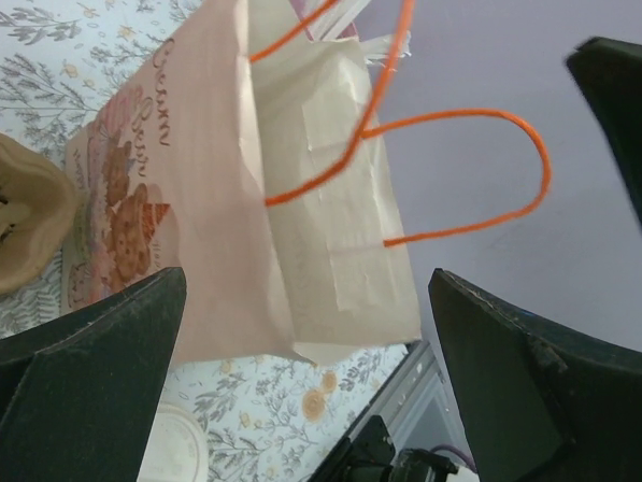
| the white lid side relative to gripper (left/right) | left |
